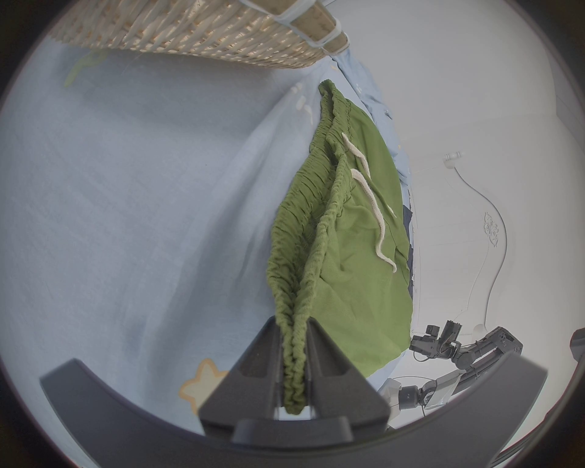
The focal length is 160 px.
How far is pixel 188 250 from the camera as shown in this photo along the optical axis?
64 millimetres

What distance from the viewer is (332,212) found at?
0.107m

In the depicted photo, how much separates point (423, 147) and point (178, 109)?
184.7cm

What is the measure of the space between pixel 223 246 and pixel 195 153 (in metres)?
0.051

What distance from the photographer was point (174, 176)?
0.061 meters

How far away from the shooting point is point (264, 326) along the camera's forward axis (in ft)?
0.241

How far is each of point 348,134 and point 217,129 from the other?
150 millimetres

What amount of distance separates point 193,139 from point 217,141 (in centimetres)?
1.4

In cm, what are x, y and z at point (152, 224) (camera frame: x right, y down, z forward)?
(-6.0, -0.4, 5.4)

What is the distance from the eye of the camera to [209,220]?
0.236ft

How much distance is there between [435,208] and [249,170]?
1300mm

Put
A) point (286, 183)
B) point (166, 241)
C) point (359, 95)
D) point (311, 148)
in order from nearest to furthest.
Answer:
point (166, 241)
point (286, 183)
point (311, 148)
point (359, 95)

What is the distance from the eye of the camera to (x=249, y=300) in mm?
83

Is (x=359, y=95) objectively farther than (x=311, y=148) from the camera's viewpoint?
Yes

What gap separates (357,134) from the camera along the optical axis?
181mm

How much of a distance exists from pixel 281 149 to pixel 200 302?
0.373 feet

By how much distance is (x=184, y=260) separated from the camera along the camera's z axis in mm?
62

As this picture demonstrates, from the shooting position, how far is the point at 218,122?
7.8cm

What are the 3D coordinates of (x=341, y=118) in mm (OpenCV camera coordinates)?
(58, -137, 158)

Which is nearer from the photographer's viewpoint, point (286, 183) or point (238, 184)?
point (238, 184)

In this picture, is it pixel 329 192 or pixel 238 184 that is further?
pixel 329 192

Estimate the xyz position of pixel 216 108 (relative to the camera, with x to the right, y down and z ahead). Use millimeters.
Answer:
(-48, -80, 77)

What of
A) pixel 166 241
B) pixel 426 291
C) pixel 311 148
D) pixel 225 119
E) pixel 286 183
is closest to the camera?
pixel 166 241
